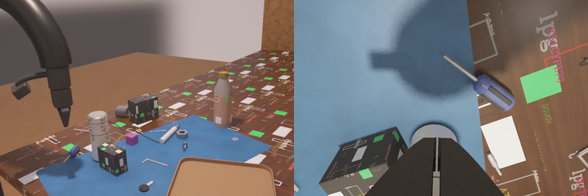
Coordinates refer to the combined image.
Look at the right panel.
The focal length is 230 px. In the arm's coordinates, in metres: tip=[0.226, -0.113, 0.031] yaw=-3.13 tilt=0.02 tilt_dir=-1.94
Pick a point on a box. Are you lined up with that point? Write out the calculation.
Box: pixel (362, 163)
Spot straight below the gripper: (438, 72)
Offset right in the picture ≈ -0.070 m
Offset up in the picture ≈ -0.076 m
Picture right, in the arm's axes = (cos(yaw), sin(yaw)) = (cos(-3.13), sin(-3.13)) = (-1.000, -0.012)
Picture up, in the arm's axes = (-sin(yaw), cos(yaw)) = (0.012, -1.000)
Move = offset right · picture right + offset up · picture up = -0.070 · (-1.000, -0.012) + (-0.076) · (0.012, -1.000) = (0.069, 0.077) m
Goal = tip + move = (0.226, -0.113) + (0.069, 0.077) = (0.295, -0.036) m
Distance to move = √(0.069² + 0.077²) = 0.103 m
Lined up (within 0.02 m)? 0.103 ≥ 0.02, so no
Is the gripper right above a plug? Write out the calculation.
Plug: pixel (493, 162)
Spot straight below the gripper: (438, 72)
Offset right in the picture ≈ 0.071 m
Offset up in the picture ≈ -0.112 m
Picture right, in the arm's axes = (cos(yaw), sin(yaw)) = (cos(-3.13), sin(-3.13)) = (-1.000, -0.012)
Picture up, in the arm's axes = (-sin(yaw), cos(yaw)) = (0.012, -1.000)
Move = offset right · picture right + offset up · picture up = 0.071 · (-1.000, -0.012) + (-0.112) · (0.012, -1.000) = (-0.072, 0.111) m
Goal = tip + move = (0.226, -0.113) + (-0.072, 0.111) = (0.154, -0.002) m
Distance to move = √((-0.072)² + 0.111²) = 0.132 m
Lined up (within 0.02 m)? 0.132 ≥ 0.02, so no
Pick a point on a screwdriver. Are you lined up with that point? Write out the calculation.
Screwdriver: pixel (488, 89)
Spot straight below the gripper: (438, 72)
Offset right in the picture ≈ 0.049 m
Offset up in the picture ≈ -0.008 m
Picture right, in the arm's axes = (cos(yaw), sin(yaw)) = (cos(-3.13), sin(-3.13)) = (-1.000, -0.012)
Picture up, in the arm's axes = (-sin(yaw), cos(yaw)) = (0.012, -1.000)
Move = offset right · picture right + offset up · picture up = 0.049 · (-1.000, -0.012) + (-0.008) · (0.012, -1.000) = (-0.049, 0.007) m
Goal = tip + move = (0.226, -0.113) + (-0.049, 0.007) = (0.177, -0.106) m
Distance to move = √((-0.049)² + 0.007²) = 0.049 m
Lined up (within 0.02 m)? 0.049 ≥ 0.02, so no
